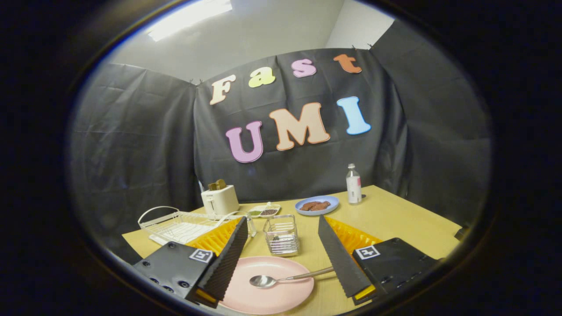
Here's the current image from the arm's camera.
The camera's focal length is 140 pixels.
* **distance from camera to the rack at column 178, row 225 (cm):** 46
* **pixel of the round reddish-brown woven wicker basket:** no round reddish-brown woven wicker basket in view
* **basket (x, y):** column 282, row 235
